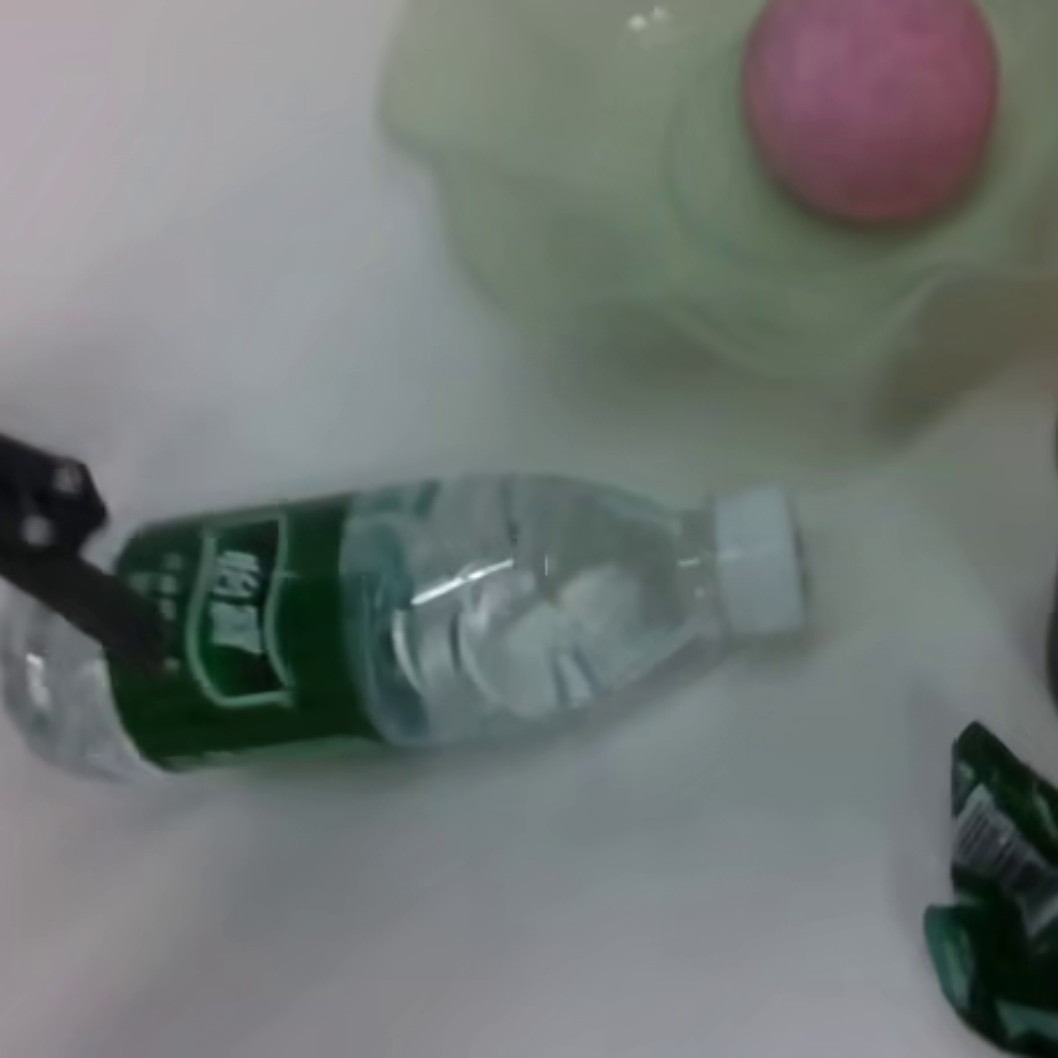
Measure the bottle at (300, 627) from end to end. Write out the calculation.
Physical size ≈ 17.7 cm
Endpoints: (4, 659), (802, 574)
Size in pixels = √((802 - 4)² + (659 - 574)²) = 803 px
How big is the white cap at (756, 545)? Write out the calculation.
Physical size ≈ 3.2 cm
Endpoints: (748, 492), (770, 635)
Size in pixels = √((770 - 748)² + (635 - 492)²) = 145 px
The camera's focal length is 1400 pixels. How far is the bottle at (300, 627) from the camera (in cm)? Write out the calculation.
Distance from the camera = focal length · physical size / size in pixels = 1400 · 17.7 / 803 = 30.9 cm
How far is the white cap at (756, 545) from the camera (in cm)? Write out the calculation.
Distance from the camera = focal length · physical size / size in pixels = 1400 · 3.2 / 145 = 30.9 cm
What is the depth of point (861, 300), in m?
0.373
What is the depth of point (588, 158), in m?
0.408
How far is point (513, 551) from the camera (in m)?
0.303
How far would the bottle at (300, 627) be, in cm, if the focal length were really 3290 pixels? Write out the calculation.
Distance from the camera = focal length · physical size / size in pixels = 3290 · 17.7 / 803 = 72.5 cm
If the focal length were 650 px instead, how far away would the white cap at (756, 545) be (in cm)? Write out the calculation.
Distance from the camera = focal length · physical size / size in pixels = 650 · 3.2 / 145 = 14.3 cm
